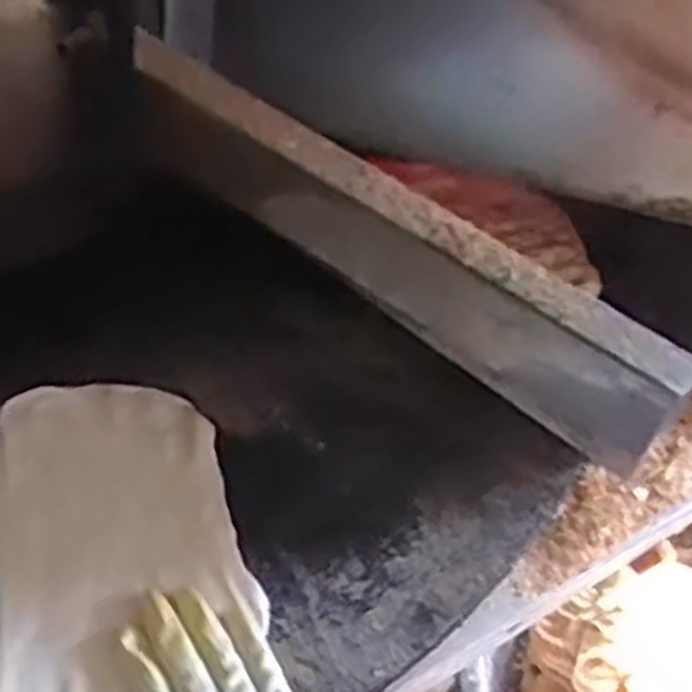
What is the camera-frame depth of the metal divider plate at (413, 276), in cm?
51.1
